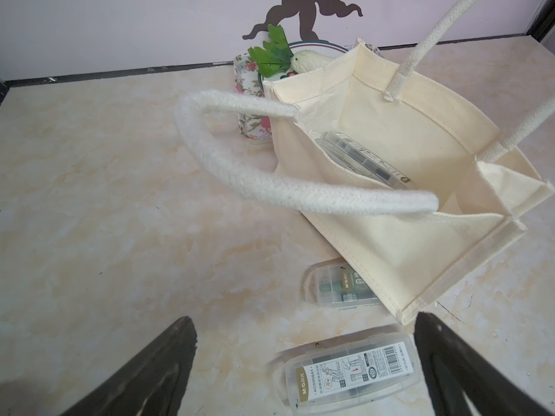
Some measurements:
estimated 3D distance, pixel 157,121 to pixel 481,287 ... 51 cm
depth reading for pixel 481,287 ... 26 cm
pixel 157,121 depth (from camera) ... 40 cm
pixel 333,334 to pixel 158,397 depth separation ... 16 cm
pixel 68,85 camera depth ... 45 cm
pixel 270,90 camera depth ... 20 cm
